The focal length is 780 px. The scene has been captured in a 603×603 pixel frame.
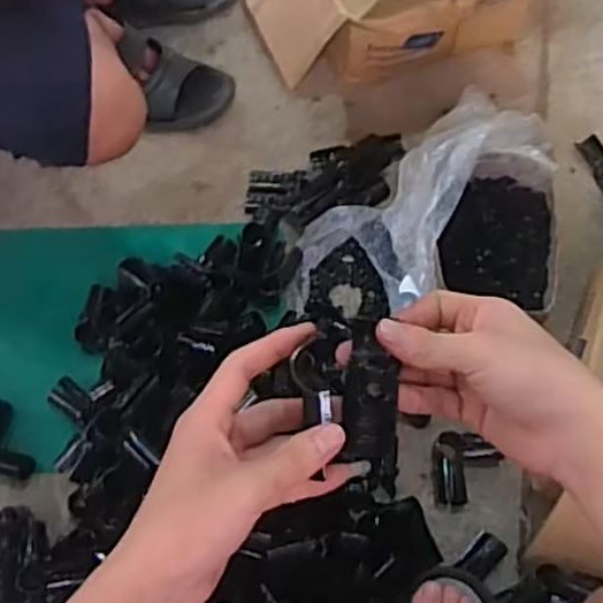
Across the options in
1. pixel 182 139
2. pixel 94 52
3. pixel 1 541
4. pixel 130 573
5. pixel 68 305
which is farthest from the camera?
pixel 182 139

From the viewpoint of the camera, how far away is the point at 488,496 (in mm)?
887

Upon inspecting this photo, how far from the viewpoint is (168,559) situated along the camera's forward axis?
0.379 metres

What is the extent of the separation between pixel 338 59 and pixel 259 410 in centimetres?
75.3

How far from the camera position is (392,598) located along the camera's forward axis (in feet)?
2.735

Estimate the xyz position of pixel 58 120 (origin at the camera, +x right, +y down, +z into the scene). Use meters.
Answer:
(-0.206, -0.153, 0.680)

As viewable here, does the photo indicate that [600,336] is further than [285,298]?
No

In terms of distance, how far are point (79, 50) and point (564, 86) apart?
28.62 inches

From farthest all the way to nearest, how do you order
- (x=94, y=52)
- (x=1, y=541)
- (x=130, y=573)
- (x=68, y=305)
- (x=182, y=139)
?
(x=182, y=139) > (x=68, y=305) > (x=1, y=541) > (x=94, y=52) > (x=130, y=573)

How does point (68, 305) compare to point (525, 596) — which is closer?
point (525, 596)

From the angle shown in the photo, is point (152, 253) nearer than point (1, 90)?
No

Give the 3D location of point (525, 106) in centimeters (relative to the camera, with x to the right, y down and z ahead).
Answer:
(31.3, -27.2, 110.9)

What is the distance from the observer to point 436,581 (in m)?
0.801

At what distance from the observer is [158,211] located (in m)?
1.042

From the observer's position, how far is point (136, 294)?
917mm

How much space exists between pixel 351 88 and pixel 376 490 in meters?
0.550

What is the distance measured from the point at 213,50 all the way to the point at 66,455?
0.604 meters

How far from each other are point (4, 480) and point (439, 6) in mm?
781

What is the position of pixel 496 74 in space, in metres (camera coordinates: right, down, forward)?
(0.280, -0.325, 1.141)

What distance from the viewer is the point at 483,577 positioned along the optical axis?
85.6cm

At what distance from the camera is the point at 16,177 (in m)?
1.050

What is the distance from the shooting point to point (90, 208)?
3.433 feet

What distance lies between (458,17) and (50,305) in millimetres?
641
